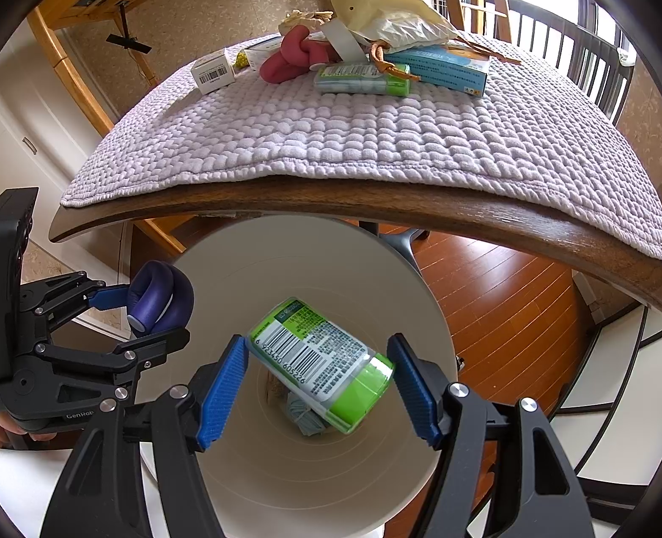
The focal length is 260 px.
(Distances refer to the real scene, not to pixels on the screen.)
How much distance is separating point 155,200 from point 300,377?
14.5cm

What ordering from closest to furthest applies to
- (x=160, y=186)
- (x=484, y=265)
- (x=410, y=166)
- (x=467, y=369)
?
(x=410, y=166) → (x=160, y=186) → (x=467, y=369) → (x=484, y=265)

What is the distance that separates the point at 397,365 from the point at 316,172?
0.307 feet

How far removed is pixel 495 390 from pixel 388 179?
38.57 inches

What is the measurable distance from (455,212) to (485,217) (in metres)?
0.014

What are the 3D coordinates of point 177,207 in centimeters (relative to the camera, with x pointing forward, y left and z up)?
(13.8, 9.4, 3.9)

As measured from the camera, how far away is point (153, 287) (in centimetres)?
14.3

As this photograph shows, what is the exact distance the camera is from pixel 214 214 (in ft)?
0.480

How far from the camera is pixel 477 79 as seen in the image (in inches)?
4.92

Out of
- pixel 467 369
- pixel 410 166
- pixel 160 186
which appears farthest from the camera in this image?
pixel 467 369

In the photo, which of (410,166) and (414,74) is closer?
(410,166)

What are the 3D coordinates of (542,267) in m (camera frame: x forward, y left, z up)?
(0.901, -0.963, 0.019)

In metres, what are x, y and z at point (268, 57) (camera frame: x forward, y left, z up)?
(0.169, 0.052, 0.187)

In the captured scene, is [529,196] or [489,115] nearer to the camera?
[529,196]

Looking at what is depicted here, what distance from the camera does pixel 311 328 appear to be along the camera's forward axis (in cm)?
11.4

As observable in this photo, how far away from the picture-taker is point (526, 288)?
2.880ft

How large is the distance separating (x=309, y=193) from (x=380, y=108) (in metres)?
0.077

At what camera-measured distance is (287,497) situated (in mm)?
174

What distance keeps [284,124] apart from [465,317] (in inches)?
37.39

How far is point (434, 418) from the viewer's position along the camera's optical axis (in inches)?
2.62

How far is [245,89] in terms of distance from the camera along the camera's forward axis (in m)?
0.186

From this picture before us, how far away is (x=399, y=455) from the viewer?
0.168m
